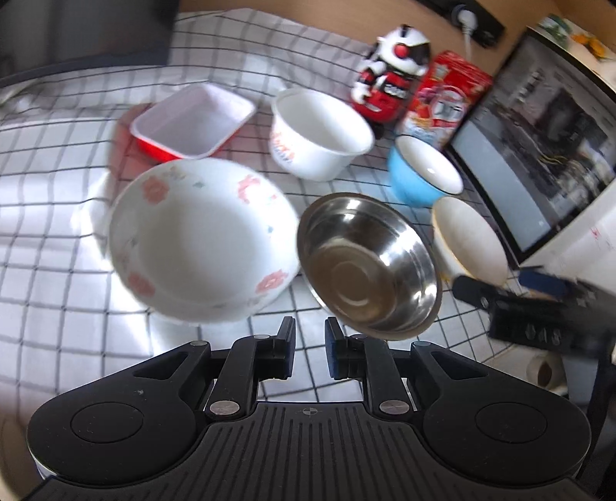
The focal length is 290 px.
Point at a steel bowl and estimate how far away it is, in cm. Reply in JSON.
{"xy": [365, 262], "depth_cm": 34.8}
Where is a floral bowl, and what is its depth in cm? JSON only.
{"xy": [200, 239], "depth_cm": 28.4}
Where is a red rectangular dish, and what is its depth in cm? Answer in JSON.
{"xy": [193, 121], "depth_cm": 37.8}
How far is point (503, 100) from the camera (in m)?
0.465
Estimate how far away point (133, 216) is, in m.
0.244
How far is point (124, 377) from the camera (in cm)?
6.3
